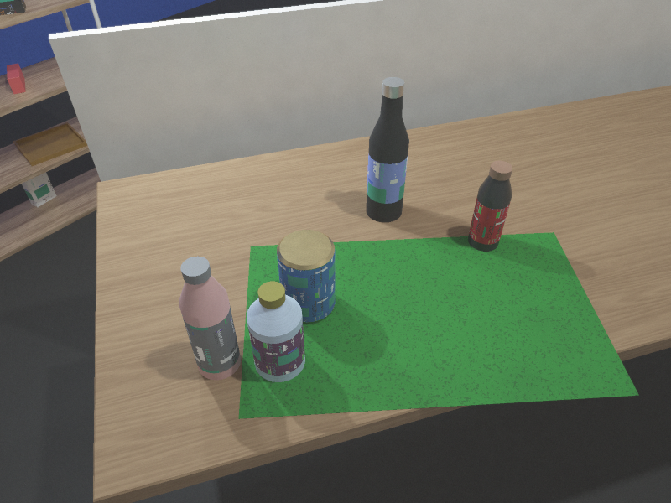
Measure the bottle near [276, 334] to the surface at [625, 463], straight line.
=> Best guess: 49.1 inches.
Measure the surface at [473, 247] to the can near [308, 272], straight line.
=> Best guess: 12.1 inches.
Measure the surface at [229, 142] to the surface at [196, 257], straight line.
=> Best guess: 22.3 inches.
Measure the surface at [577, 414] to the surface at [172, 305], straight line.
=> Best guess: 48.9 inches.
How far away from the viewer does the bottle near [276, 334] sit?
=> Estimated at 24.4 inches.
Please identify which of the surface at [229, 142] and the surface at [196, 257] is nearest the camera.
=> The surface at [196, 257], by the look of it.
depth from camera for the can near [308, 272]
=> Close to 26.7 inches.
